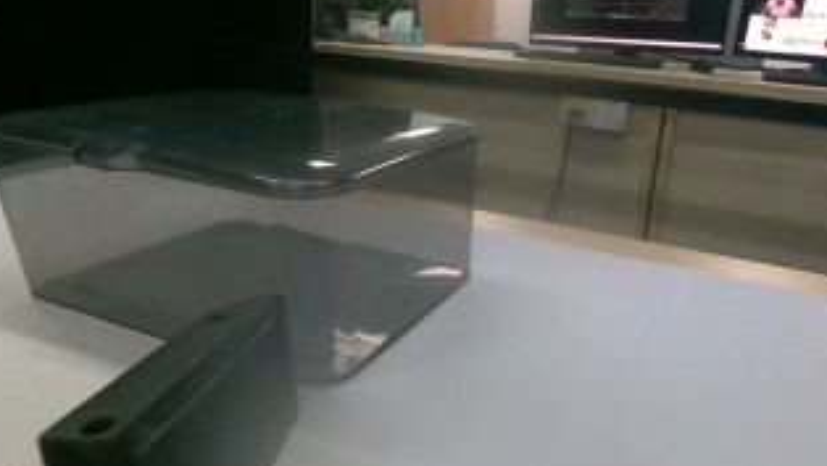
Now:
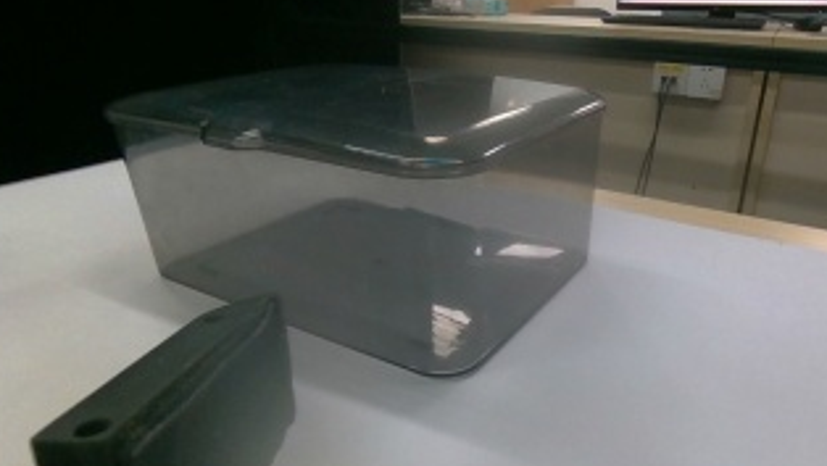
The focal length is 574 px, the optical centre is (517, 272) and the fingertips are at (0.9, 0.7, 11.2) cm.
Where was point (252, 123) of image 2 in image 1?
[127, 145]
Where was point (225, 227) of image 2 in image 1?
[102, 246]
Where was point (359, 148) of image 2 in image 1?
[231, 170]
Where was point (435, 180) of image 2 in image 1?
[304, 200]
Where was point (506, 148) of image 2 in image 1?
[376, 171]
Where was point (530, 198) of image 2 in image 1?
[406, 218]
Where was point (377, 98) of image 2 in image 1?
[261, 124]
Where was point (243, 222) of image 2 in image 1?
[121, 241]
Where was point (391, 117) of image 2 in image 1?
[268, 141]
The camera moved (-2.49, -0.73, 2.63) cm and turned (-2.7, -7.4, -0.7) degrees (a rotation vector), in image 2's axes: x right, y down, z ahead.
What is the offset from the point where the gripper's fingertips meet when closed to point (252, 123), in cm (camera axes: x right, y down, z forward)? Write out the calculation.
In image 1: (127, 145)
Lens distortion: small
Corrected for the turn = (127, 145) rotated by (2.7, 7.4, 0.7) degrees = (225, 123)
Disparity in x = 225 - 252 = -27 px
Pixels from centre = 225 - 517 = -292 px
Depth = (focal length * move right - pixels from centre * move ahead) / disparity = (574 * (-2.49) - (-292) * 2.63) / (-27) = (-1429.26 - (-767.96)) / (-27) = -661.3 / (-27) = 24.5 cm
Right of the camera = (x - centre x) * depth / focal length = (252 - 517) * 24.5 / 574 = -11.3 cm
Down from the camera = (y - centre y) * depth / focal length = (123 - 272) * 24.5 / 574 = -6.4 cm
From the fingertips = (right, down, depth) - fingertips = (-11.3, -6.4, 24.5) - (0.9, 0.7, 11.2) = (-12.2, -7.1, 13.3) cm
Between the fingers? no
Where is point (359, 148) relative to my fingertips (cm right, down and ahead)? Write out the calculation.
In image 1: (231, 170)
Lens distortion: small
Corrected for the turn = (231, 170) rotated by (2.7, 7.4, 0.7) degrees = (318, 145)
Disparity in x = 318 - 359 = -41 px
Pixels from centre = 318 - 517 = -199 px
Depth = (focal length * move right - pixels from centre * move ahead) / disparity = (574 * (-2.49) - (-199) * 2.63) / (-41) = (-1429.26 - (-523.37)) / (-41) = -905.89 / (-41) = 22.1 cm
Right of the camera = (x - centre x) * depth / focal length = (359 - 517) * 22.1 / 574 = -6.1 cm
Down from the camera = (y - centre y) * depth / focal length = (148 - 272) * 22.1 / 574 = -4.8 cm
From the fingertips = (right, down, depth) - fingertips = (-6.1, -4.8, 22.1) - (0.9, 0.7, 11.2) = (-7.0, -5.5, 10.9) cm
Between the fingers? no
